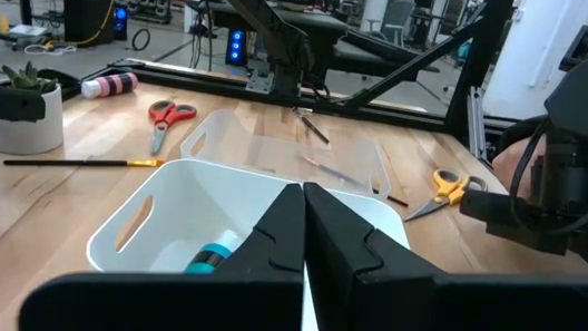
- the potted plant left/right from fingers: Left by 0.30 meters
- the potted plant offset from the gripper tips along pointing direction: 0.29 meters
